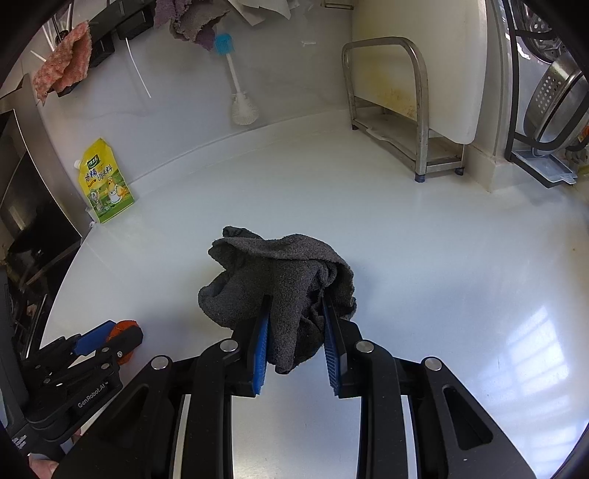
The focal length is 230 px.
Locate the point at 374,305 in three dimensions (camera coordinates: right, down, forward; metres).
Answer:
(0.055, 0.038, 0.149)

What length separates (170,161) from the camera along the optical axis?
0.379 meters

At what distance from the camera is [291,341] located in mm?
100

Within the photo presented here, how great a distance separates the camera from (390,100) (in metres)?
0.227

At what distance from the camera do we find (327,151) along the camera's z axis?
1.077 ft

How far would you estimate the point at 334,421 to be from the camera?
0.103m

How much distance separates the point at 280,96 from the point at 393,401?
1.401 ft

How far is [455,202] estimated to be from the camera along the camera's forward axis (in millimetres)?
197

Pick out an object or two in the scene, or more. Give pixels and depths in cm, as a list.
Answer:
- crumpled dark grey cloth [280, 265]: 11.1 cm
- peel [123, 326]: 15.1 cm

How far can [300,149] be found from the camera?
353mm

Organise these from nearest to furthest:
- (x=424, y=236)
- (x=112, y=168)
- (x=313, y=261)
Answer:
(x=313, y=261), (x=424, y=236), (x=112, y=168)

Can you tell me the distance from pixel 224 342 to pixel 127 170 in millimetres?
490

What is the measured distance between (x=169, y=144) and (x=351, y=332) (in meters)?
0.452

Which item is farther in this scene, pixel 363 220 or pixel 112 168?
pixel 112 168

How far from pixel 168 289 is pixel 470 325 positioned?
0.871 ft

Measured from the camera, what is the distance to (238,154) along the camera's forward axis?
39.1 cm

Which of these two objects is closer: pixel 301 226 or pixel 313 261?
pixel 313 261

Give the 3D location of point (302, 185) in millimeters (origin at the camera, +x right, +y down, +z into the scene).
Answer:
(9, -81, 271)
